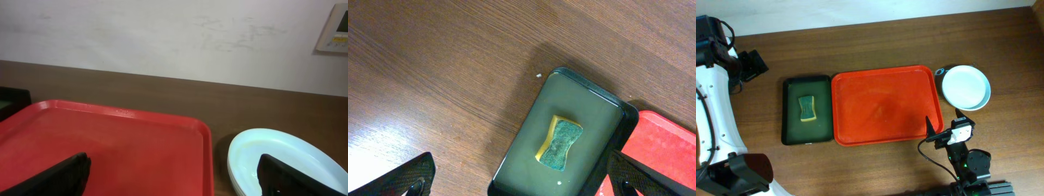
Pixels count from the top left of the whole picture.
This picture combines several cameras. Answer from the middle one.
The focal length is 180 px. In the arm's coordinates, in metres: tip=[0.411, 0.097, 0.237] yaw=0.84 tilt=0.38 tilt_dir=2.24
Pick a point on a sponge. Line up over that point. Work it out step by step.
Sponge: at (559, 142)
Spot straight below the gripper: (512, 105)
Error right in the picture ≈ 0.086 m
Error up in the picture ≈ -0.066 m
Picture right, in the arm's axes = (cos(yaw), sin(yaw)) = (cos(0.84), sin(0.84)) = (0.667, 0.745)
Picture up, in the arm's axes = (-sin(yaw), cos(yaw)) = (-0.745, 0.667)
Move = error right * picture right + error up * picture up = 0.086 * (0.667, 0.745) + (-0.066) * (-0.745, 0.667) = (0.107, 0.020) m
Goal = tip + move = (0.411, 0.097) + (0.107, 0.020) = (0.518, 0.117) m
Distance to move = sqrt(0.107^2 + 0.020^2) = 0.109 m
Lined up already (within 0.02 m)? 0.109 >= 0.02, so no
